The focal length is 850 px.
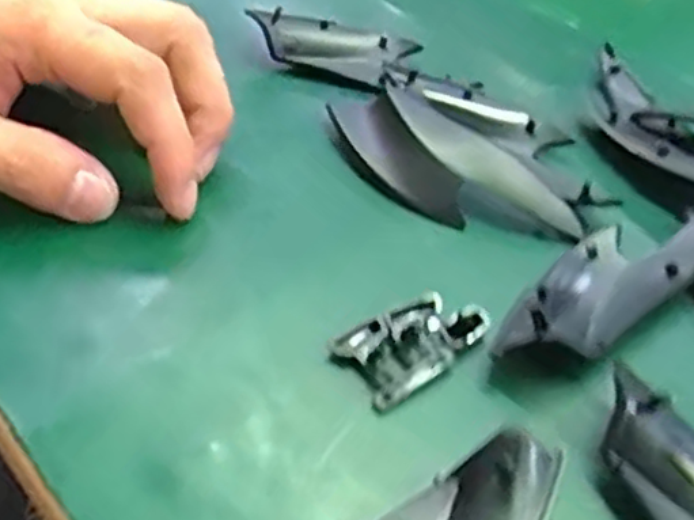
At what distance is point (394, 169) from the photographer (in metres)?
0.305

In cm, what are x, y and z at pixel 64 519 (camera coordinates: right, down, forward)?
(-7.3, 6.7, 21.3)

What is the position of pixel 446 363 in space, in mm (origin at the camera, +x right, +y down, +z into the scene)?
(27, 29, 251)

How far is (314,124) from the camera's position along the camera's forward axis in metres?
0.334

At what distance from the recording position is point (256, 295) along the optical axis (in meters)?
0.283

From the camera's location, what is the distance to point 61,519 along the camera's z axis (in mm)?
213

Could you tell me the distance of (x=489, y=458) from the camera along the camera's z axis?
214 millimetres

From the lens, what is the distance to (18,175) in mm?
274

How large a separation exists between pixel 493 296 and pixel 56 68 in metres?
0.161

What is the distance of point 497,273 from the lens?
0.938 feet

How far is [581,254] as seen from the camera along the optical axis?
285mm

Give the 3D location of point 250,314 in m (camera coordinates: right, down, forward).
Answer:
(-0.033, 0.018, 0.277)

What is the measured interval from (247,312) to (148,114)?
0.241 feet

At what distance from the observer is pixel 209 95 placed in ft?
0.980
